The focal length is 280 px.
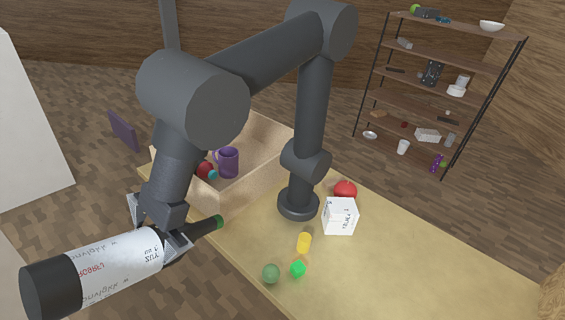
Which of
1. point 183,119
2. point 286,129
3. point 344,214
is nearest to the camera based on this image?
point 183,119

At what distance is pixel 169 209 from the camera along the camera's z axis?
382 millimetres

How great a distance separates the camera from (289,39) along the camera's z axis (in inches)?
16.48

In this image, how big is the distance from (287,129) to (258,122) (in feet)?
0.459

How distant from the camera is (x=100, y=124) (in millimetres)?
2451

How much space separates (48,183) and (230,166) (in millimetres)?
1537

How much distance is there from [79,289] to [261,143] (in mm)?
818

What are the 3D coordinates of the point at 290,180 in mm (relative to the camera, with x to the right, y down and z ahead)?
(21, 56, 774)

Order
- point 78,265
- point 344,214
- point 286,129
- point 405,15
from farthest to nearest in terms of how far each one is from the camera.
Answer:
point 405,15
point 286,129
point 344,214
point 78,265

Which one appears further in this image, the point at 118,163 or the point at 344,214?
the point at 118,163

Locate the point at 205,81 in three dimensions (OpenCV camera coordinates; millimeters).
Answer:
(-79, -81, 288)

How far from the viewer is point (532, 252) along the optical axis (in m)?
1.769

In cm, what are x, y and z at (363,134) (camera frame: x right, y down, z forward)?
(78.2, -24.8, 269.5)

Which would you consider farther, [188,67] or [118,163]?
[118,163]

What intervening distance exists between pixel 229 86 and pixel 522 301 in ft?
2.776

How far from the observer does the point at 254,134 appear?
1.113 m

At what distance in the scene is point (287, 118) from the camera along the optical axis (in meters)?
2.881

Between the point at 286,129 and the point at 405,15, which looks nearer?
the point at 286,129

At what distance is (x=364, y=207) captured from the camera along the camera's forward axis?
0.876 meters

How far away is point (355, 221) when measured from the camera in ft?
2.453

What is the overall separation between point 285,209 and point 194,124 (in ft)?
1.740

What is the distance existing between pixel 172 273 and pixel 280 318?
591 mm

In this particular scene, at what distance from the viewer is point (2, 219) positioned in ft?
5.176
